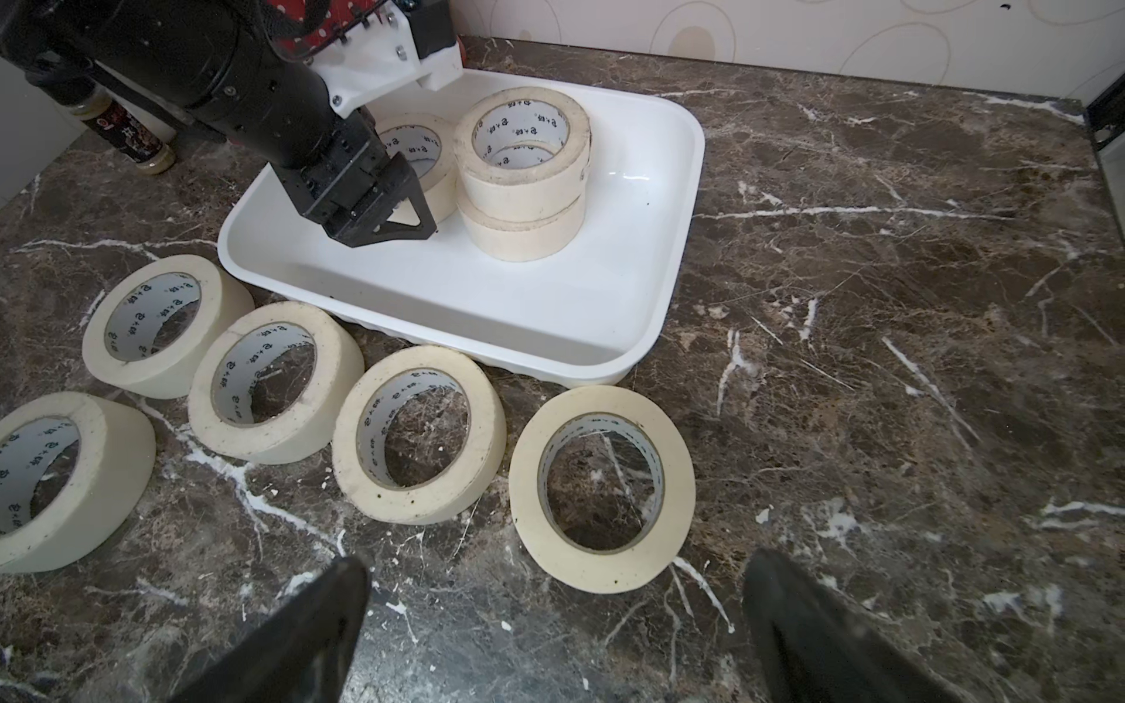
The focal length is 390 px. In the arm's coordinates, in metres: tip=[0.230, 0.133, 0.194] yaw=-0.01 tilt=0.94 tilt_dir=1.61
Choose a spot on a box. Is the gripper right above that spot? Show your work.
Box: at (548, 303)
Going straight down, the gripper lands at: (582, 569)
Gap right in the picture ≈ -0.026 m
Gap up in the picture ≈ 0.189 m
Picture right, in the arm's axes = (cos(yaw), sin(yaw)) = (cos(-0.01), sin(-0.01)) = (1.000, -0.010)
Picture up, in the arm's axes = (-sin(yaw), cos(yaw)) = (0.010, 1.000)
Move = gap right × picture right + gap up × picture up = -0.026 × (1.000, -0.010) + 0.189 × (0.010, 1.000) = (-0.024, 0.189) m
New position = tip + move = (0.230, 0.133) + (-0.024, 0.189) = (0.206, 0.322) m
Length of the move = √((-0.024)² + 0.189²) = 0.191 m
Lined up (within 0.02 m)? 0.191 ≥ 0.02, so no
